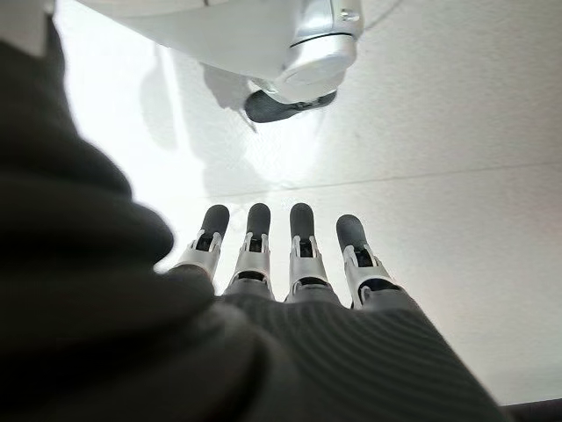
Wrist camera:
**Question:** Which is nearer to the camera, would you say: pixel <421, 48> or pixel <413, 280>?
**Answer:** pixel <421, 48>

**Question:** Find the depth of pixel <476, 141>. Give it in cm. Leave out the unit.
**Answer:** 47.8

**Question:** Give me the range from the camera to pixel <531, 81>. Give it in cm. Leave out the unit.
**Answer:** 43.0

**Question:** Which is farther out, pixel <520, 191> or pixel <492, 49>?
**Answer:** pixel <520, 191>

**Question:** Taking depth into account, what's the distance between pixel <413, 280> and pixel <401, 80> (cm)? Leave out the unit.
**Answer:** 43.5

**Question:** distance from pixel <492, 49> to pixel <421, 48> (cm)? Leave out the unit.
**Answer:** 11.5

